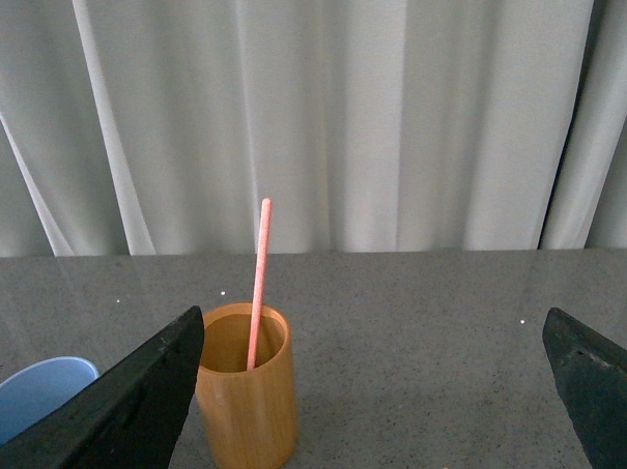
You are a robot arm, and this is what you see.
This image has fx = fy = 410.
fingertips → the blue cup = 0.347 metres
